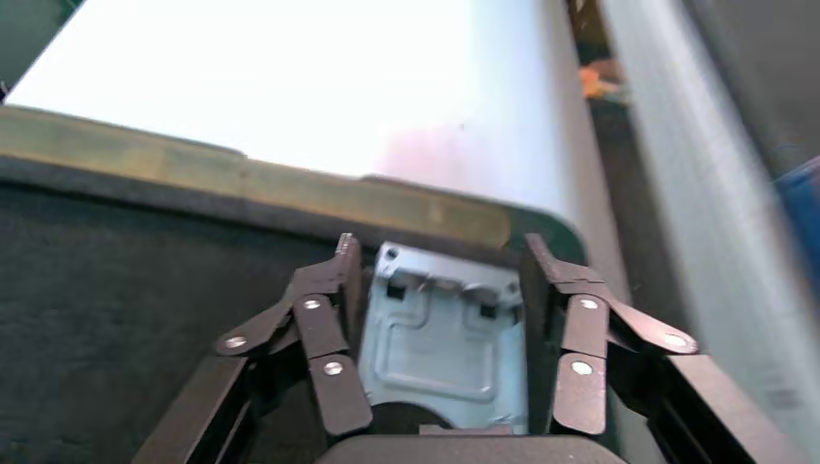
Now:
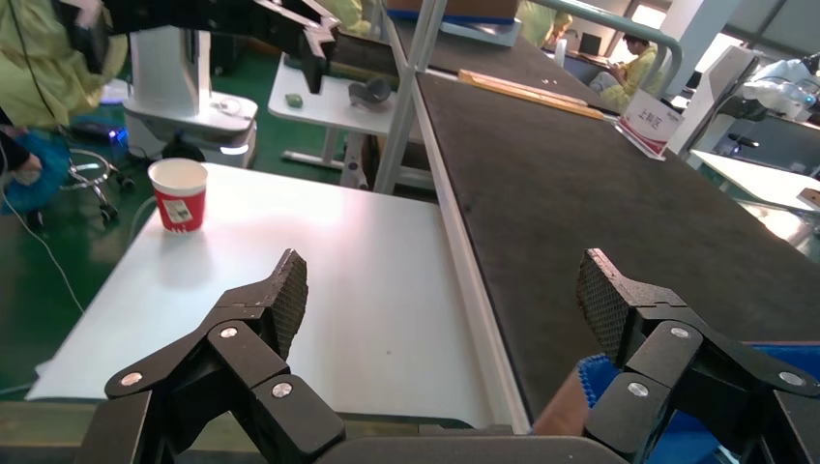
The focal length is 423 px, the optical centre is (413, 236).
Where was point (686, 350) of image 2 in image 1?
on the gripper
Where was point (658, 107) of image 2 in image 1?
out of view
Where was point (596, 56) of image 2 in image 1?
out of view
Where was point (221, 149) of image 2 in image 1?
out of view
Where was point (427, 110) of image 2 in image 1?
out of view
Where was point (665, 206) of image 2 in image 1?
out of view
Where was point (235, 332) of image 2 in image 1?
on the gripper
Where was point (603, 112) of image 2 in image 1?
out of view
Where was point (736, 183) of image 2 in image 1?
out of view
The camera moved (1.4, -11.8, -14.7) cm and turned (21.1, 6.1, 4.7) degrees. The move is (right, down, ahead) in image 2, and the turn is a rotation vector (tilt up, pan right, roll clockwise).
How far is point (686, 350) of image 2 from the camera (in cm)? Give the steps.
In image 1: it moves with the camera, so can't triangulate
Estimated depth ≈ 9.3 cm
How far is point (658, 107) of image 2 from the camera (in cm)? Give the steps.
In image 1: out of view, so can't triangulate
Estimated depth ≈ 99.9 cm
